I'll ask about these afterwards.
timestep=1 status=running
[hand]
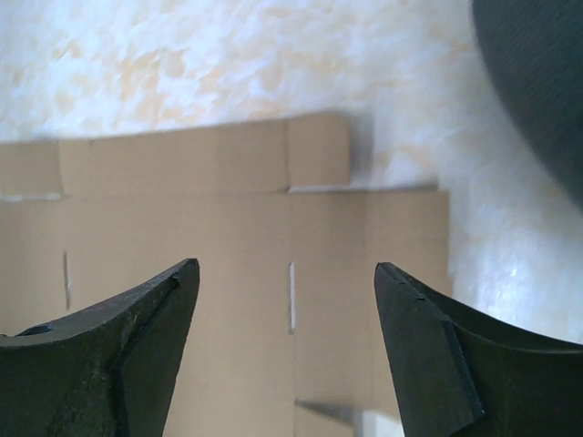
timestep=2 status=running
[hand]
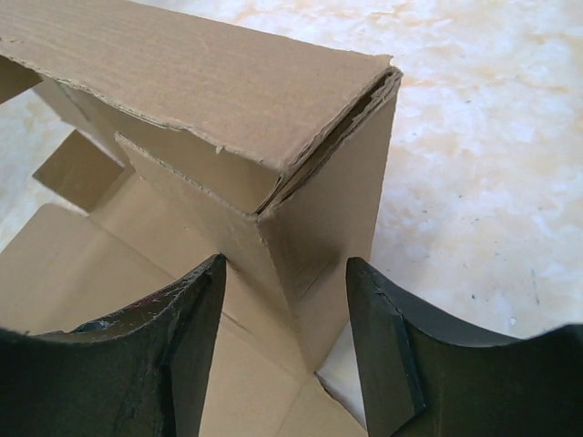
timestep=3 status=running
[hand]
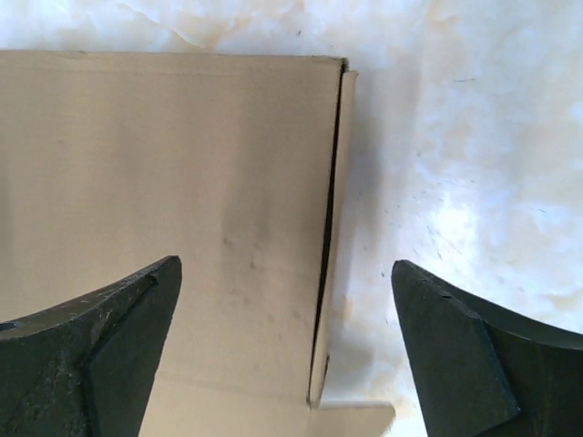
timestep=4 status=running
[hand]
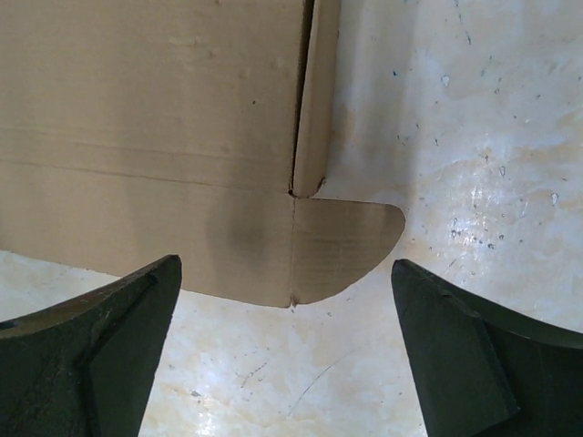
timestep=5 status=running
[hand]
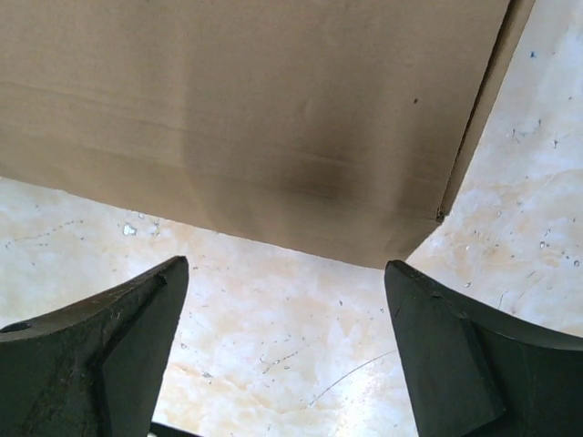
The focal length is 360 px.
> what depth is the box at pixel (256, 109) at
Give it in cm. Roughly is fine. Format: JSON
{"result_cm": 12}
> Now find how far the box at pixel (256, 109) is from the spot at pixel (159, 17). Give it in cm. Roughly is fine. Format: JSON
{"result_cm": 4}
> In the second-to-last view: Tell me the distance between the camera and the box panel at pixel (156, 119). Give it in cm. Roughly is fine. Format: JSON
{"result_cm": 16}
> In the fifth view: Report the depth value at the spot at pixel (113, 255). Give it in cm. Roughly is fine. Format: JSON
{"result_cm": 23}
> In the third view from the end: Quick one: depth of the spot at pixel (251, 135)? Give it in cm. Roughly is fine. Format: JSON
{"result_cm": 18}
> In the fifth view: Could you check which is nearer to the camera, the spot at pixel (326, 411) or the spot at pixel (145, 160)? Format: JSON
{"result": "spot at pixel (145, 160)"}
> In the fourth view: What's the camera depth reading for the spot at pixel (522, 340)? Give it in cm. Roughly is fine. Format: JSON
{"result_cm": 7}
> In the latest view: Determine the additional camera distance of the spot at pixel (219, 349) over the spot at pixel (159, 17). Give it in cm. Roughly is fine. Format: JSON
{"result_cm": 13}
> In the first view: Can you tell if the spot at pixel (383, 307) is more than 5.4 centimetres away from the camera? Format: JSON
{"result": true}
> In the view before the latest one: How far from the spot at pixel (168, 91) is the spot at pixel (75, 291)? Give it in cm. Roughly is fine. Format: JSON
{"result_cm": 21}
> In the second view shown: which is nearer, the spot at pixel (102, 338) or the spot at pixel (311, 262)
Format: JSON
{"result": "spot at pixel (102, 338)"}
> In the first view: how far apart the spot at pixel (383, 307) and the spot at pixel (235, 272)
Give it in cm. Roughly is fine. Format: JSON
{"result_cm": 21}
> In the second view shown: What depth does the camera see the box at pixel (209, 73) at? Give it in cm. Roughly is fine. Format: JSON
{"result_cm": 11}
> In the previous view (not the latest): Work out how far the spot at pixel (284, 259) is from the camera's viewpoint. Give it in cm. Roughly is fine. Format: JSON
{"result_cm": 16}
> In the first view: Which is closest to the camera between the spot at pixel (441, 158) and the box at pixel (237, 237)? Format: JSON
{"result": "spot at pixel (441, 158)"}
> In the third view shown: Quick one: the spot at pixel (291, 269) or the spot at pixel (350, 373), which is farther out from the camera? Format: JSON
{"result": "spot at pixel (350, 373)"}
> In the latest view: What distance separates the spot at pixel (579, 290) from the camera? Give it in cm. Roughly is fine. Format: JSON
{"result_cm": 19}
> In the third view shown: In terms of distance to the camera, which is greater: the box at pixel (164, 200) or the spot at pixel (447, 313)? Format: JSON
{"result": "box at pixel (164, 200)"}
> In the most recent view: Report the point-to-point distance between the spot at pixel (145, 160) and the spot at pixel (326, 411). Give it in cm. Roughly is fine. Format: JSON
{"result_cm": 21}
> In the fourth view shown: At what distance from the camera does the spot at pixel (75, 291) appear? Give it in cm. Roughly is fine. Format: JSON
{"result_cm": 29}
